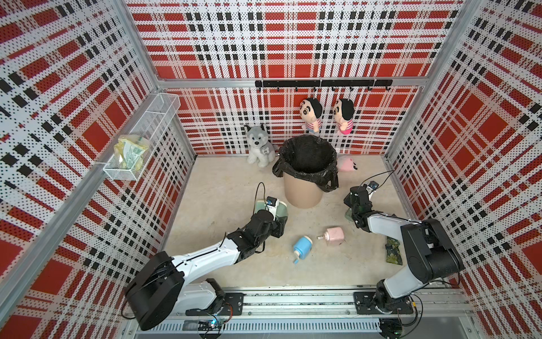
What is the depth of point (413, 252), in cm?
47.7
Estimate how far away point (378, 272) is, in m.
0.82
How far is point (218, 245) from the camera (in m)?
0.56
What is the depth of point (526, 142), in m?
0.57
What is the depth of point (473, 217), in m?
0.73
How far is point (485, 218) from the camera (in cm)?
68.5
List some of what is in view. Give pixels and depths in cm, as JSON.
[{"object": "grey husky plush", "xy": [262, 151], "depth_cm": 111.0}, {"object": "pink plush toy", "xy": [347, 165], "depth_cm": 109.6}, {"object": "black trash bag", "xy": [308, 156], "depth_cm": 98.8}]
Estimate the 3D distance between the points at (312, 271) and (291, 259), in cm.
9.7
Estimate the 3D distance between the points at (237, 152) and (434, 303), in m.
1.17
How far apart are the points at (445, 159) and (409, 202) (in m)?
0.31
